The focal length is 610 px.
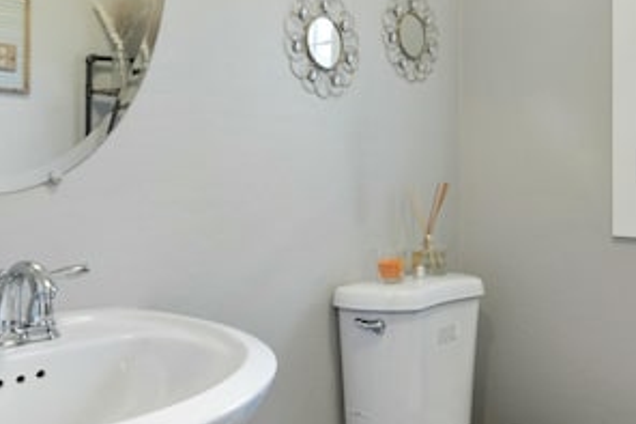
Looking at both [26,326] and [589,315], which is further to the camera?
[589,315]

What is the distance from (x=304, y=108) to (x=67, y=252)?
0.63 m

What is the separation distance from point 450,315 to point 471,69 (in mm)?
795

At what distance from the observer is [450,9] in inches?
73.7

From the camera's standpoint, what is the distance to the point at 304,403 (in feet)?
4.81

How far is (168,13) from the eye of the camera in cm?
119

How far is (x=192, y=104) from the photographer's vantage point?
1234 millimetres

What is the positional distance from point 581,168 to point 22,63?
1.38 metres

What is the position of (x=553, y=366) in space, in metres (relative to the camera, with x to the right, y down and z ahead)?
(0.66, 0.43, 1.72)

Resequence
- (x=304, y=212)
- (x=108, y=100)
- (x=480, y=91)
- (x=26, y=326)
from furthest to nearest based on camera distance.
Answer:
1. (x=480, y=91)
2. (x=304, y=212)
3. (x=108, y=100)
4. (x=26, y=326)

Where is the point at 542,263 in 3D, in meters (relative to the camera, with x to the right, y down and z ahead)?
(0.64, 0.15, 1.74)

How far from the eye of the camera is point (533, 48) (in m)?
1.74

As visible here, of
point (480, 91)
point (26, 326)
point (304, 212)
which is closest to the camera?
point (26, 326)

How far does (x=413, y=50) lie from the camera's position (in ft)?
5.67

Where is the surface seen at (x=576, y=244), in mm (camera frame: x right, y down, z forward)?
(714, 88, 1672)

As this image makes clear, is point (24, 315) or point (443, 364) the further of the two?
point (443, 364)

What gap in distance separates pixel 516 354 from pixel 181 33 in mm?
1294

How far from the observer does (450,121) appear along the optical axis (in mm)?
1878

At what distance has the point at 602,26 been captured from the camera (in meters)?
1.60

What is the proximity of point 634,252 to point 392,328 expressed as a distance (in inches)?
26.8

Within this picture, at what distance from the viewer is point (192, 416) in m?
0.64

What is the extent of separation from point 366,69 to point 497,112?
482mm

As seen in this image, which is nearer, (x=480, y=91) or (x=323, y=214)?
(x=323, y=214)
